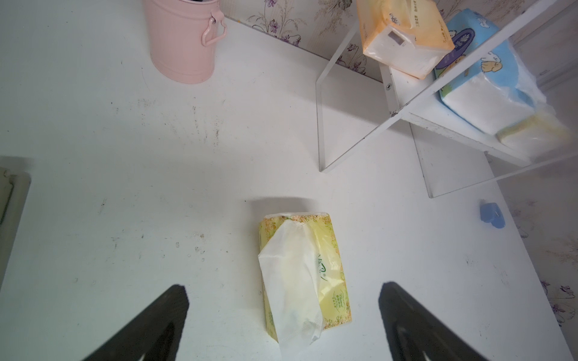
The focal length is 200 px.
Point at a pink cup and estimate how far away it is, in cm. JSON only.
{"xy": [181, 21], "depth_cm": 23.8}
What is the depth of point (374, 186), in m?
0.399
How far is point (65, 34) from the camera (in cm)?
27.2
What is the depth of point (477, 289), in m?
0.410
